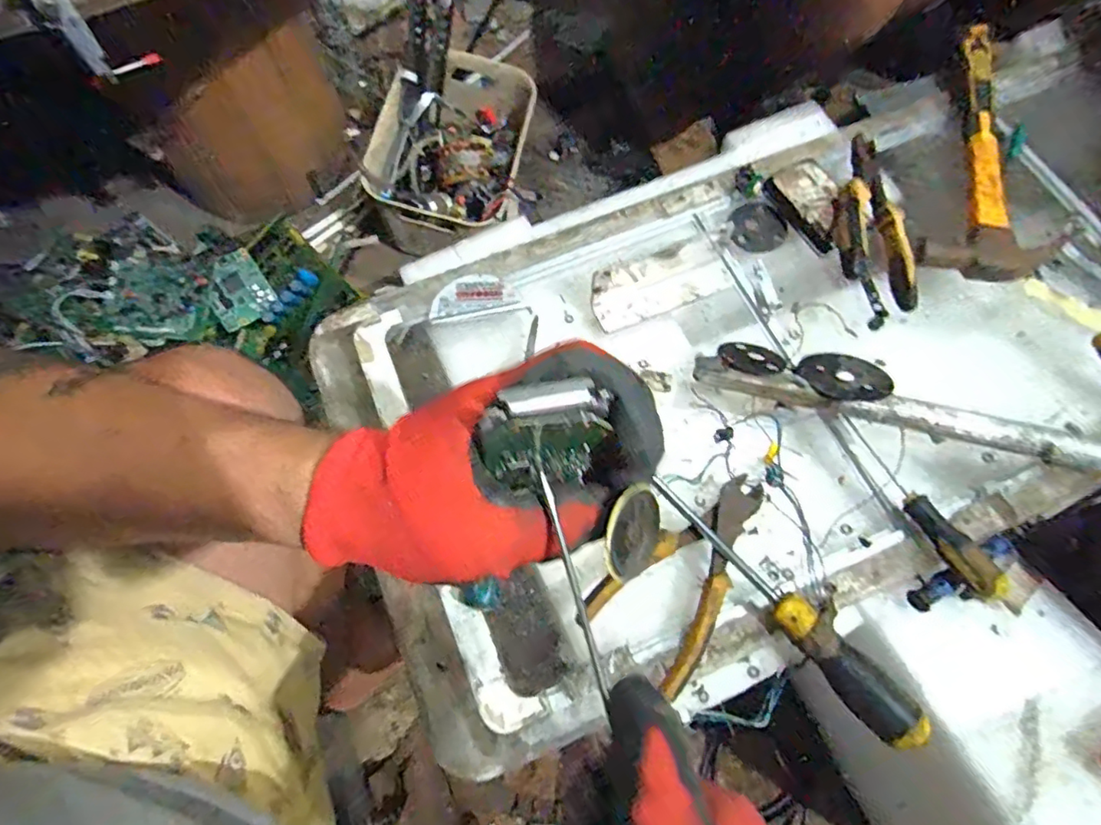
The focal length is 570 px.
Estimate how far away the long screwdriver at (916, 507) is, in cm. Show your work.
Opposite edges: (714, 248), (1008, 584)
True size across the line of sight ≈ 37.6 cm
Size in the image = √((1008 − 714)² + (584 − 248)²) = 446 px
Depth = focal length × true size / size in the image = 570 × 37.6 / 446 = 48.1 cm
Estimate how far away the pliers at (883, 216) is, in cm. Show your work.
Opposite edges: (854, 136), (905, 313)
True size across the line of sight ≈ 16.5 cm
Size in the image = √((905 − 854)² + (313 − 136)²) = 184 px
Depth = focal length × true size / size in the image = 570 × 16.5 / 184 = 51.1 cm
